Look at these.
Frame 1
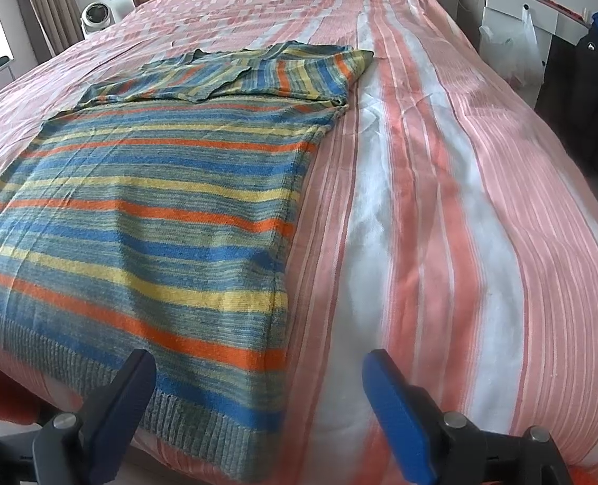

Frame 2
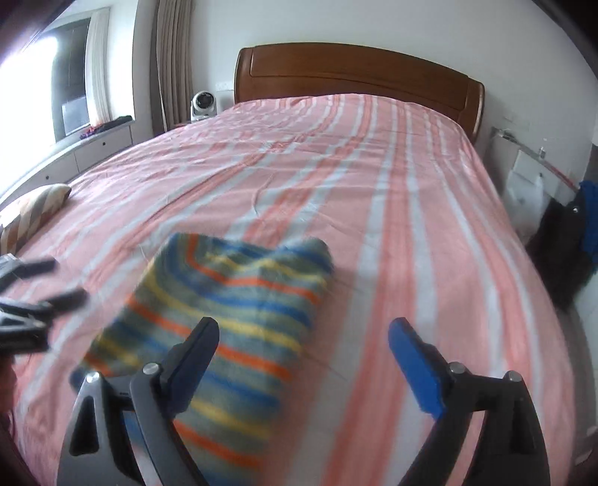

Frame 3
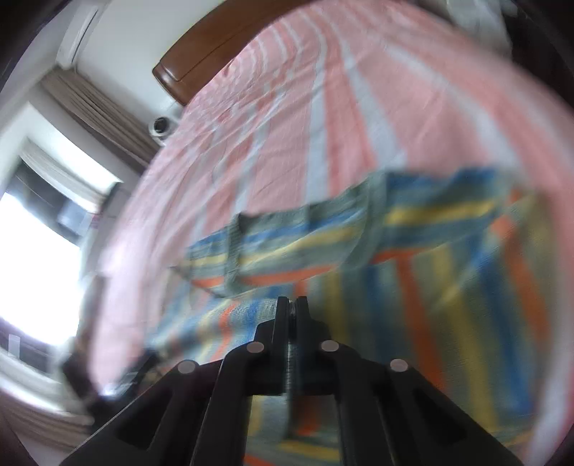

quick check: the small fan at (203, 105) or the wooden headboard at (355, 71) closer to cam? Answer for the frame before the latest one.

wooden headboard

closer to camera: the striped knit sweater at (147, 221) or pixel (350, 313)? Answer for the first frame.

pixel (350, 313)

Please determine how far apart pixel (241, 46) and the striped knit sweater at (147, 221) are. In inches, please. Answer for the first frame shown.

18.0

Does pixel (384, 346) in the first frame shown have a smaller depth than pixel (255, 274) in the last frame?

Yes.

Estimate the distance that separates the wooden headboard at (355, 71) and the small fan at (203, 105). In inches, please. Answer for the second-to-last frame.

51.4

